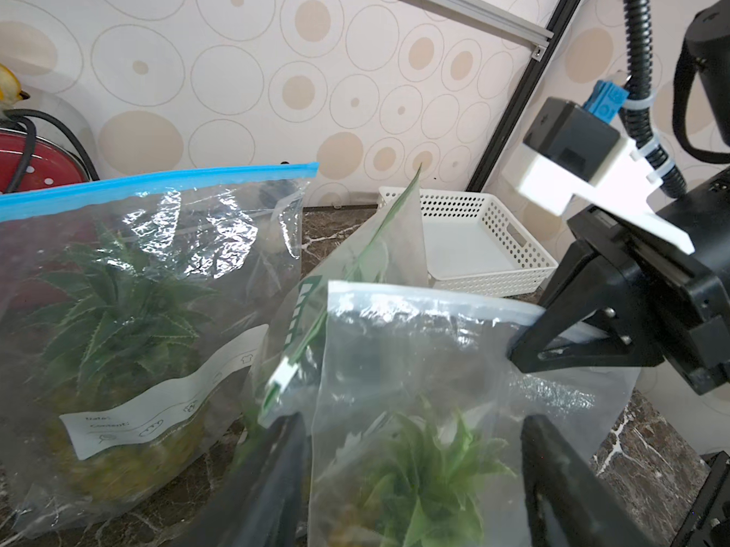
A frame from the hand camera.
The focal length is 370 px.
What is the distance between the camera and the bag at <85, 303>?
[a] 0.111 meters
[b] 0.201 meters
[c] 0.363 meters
b
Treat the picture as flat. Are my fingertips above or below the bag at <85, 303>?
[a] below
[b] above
a
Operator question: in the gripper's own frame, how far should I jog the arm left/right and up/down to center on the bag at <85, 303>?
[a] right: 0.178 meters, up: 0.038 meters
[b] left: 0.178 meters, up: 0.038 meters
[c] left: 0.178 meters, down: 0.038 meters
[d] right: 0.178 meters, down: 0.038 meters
c
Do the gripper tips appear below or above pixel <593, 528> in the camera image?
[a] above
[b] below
a
